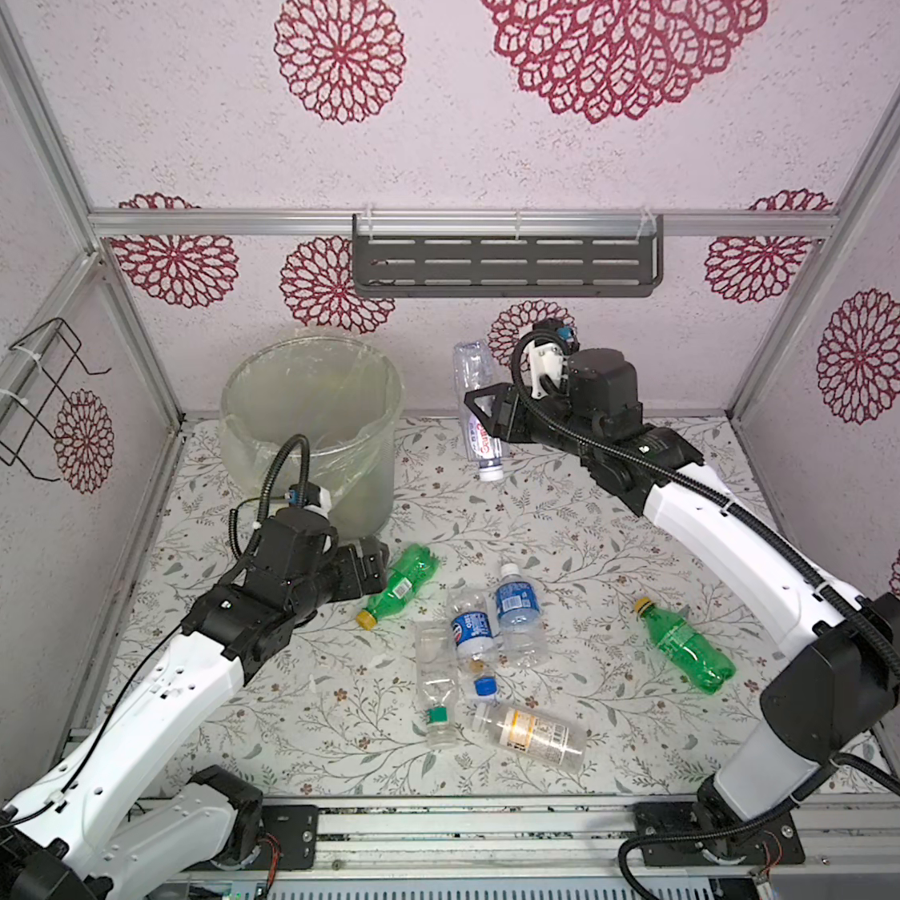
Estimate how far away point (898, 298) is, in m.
0.867
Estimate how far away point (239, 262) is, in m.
1.016
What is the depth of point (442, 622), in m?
0.943
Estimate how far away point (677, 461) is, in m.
0.564
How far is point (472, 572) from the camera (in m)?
1.001
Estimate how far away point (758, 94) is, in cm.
82.3
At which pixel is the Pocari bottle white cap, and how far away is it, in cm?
(519, 636), 93.4 cm
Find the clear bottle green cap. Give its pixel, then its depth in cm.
(437, 636), 88.2 cm
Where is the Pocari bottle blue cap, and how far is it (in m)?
(470, 622), 0.880 m
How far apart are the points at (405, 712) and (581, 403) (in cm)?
52.0
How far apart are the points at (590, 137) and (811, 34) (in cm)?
28.9
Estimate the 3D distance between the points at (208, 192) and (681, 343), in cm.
88.6
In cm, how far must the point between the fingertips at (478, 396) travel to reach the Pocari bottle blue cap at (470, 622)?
33.6
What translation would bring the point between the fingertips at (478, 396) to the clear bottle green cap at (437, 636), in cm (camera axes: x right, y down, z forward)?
-5.2, 34.3, 10.3
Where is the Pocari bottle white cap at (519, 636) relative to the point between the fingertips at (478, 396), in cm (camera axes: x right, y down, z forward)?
7.6, 35.7, 15.5
